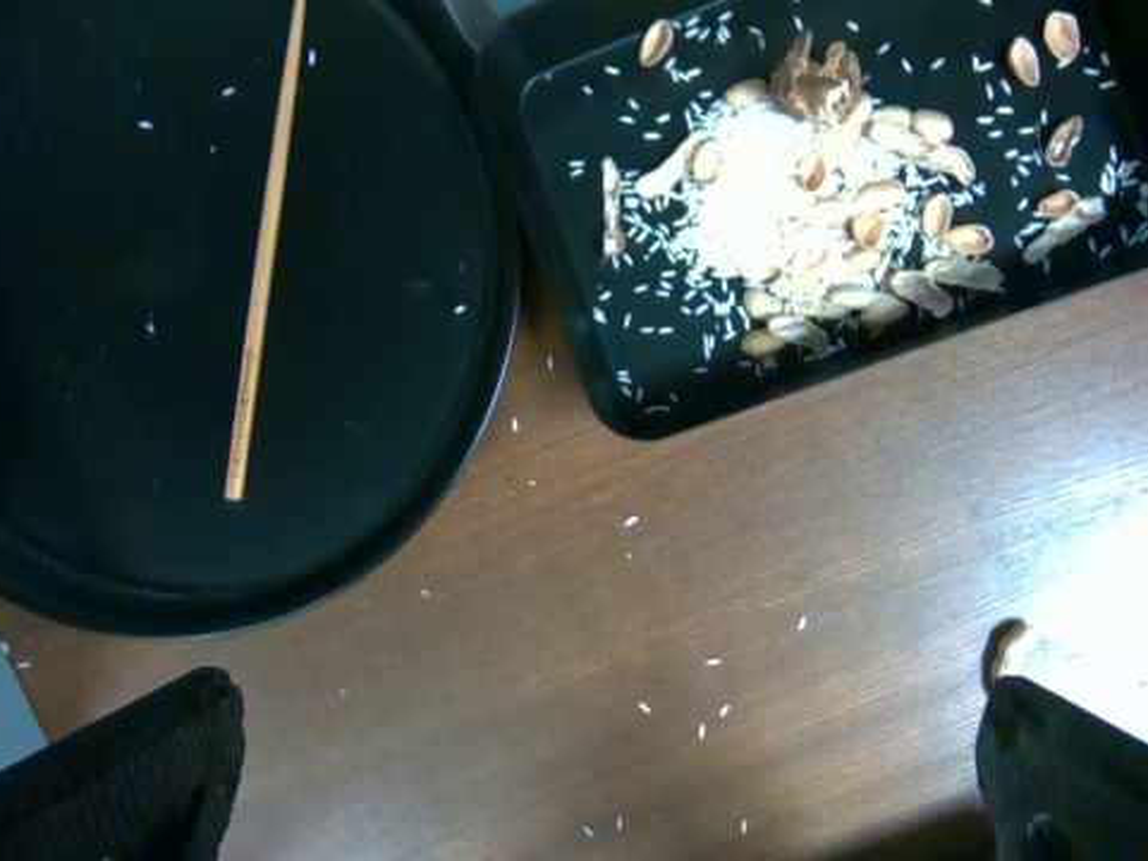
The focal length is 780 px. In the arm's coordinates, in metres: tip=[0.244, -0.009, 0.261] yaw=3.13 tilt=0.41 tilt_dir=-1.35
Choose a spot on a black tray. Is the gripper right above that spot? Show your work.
Black tray: pixel (1142, 84)
Spot straight below the gripper: (665, 487)
Gap right in the image ≈ 0.199 m
Gap up in the image ≈ 0.175 m
Image right, in the arm's axes = (cos(yaw), sin(yaw)) = (cos(3.13), sin(3.13)) = (-1.000, 0.012)
Image up, in the arm's axes = (-sin(yaw), cos(yaw)) = (-0.012, -1.000)
Move = gap right * image right + gap up * image up = 0.199 * (-1.000, 0.012) + 0.175 * (-0.012, -1.000) = (-0.201, -0.173) m
New position = tip + move = (0.244, -0.009) + (-0.201, -0.173) = (0.043, -0.182) m
Length of the move = sqrt((-0.201)^2 + (-0.173)^2) = 0.265 m
Lined up (within 0.02 m)? 0.265 >= 0.02, so no
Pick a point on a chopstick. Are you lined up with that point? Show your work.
Chopstick: pixel (264, 264)
Spot straight below the gripper: (665, 487)
Gap right in the image ≈ -0.195 m
Gap up in the image ≈ 0.106 m
Image right, in the arm's axes = (cos(yaw), sin(yaw)) = (cos(3.13), sin(3.13)) = (-1.000, 0.012)
Image up, in the arm's axes = (-sin(yaw), cos(yaw)) = (-0.012, -1.000)
Move = gap right * image right + gap up * image up = -0.195 * (-1.000, 0.012) + 0.106 * (-0.012, -1.000) = (0.194, -0.108) m
New position = tip + move = (0.244, -0.009) + (0.194, -0.108) = (0.438, -0.117) m
Length of the move = sqrt(0.194^2 + (-0.108)^2) = 0.222 m
Lined up (within 0.02 m)? 0.222 >= 0.02, so no
